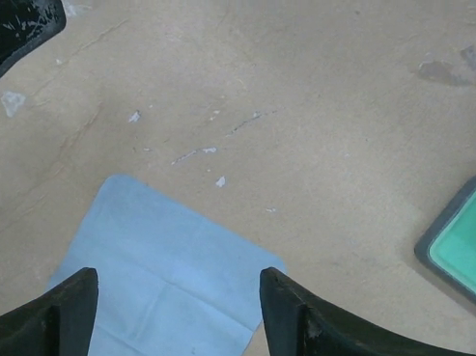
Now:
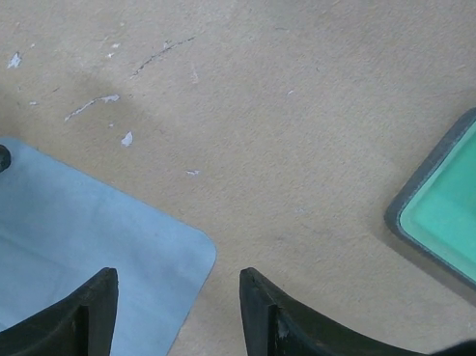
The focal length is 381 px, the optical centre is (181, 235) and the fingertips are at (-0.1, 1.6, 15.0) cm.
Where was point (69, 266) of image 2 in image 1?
[166, 279]
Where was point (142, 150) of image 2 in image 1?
[232, 191]
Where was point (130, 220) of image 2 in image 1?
[219, 244]
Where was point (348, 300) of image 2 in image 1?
[386, 313]
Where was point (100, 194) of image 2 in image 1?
[196, 222]
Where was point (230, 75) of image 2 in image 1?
[302, 140]
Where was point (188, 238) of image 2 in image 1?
[264, 260]
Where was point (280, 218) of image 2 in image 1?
[336, 248]
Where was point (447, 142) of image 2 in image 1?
[461, 197]
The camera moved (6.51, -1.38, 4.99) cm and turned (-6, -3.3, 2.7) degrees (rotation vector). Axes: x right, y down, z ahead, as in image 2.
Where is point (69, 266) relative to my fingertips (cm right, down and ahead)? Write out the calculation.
Match in image 1: (166, 279)
Lens distortion: small
Corrected for the turn = (166, 279) rotated by (6, 3.3, -2.7) degrees = (189, 239)
Shift in x = 189 - 69 = 120 px
Pixels from centre = 189 - 181 = 8 px
Depth = (focal length × move right - pixels from centre × move ahead) / shift = (381 × 6.51 - 8 × 4.99) / 120 = (2480.31 - 39.92) / 120 = 2440.39 / 120 = 20.3 cm
Right of the camera = (x - centre x) × depth / focal length = (69 - 181) × 20.3 / 381 = -6.0 cm
Down from the camera = (y - centre y) × depth / focal length = (266 - 235) × 20.3 / 381 = 1.7 cm
Offset = (right, down, depth) - fingertips = (-6.0, 1.7, 20.3) - (-0.1, 1.6, 15.0) = (-5.9, 0.1, 5.3) cm
Between the fingers? no
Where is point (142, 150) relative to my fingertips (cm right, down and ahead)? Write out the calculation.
Match in image 1: (232, 191)
Lens distortion: small
Corrected for the turn = (232, 191) rotated by (6, 3.3, -2.7) degrees = (253, 146)
Shift in x = 253 - 142 = 111 px
Pixels from centre = 253 - 181 = 72 px
Depth = (focal length × move right - pixels from centre × move ahead) / shift = (381 × 6.51 - 72 × 4.99) / 111 = (2480.31 - 359.28) / 111 = 2121.03 / 111 = 19.1 cm
Right of the camera = (x - centre x) × depth / focal length = (142 - 181) × 19.1 / 381 = -2.0 cm
Down from the camera = (y - centre y) × depth / focal length = (150 - 235) × 19.1 / 381 = -4.3 cm
Offset = (right, down, depth) - fingertips = (-2.0, -4.3, 19.1) - (-0.1, 1.6, 15.0) = (-1.9, -5.9, 4.1) cm
Between the fingers? no
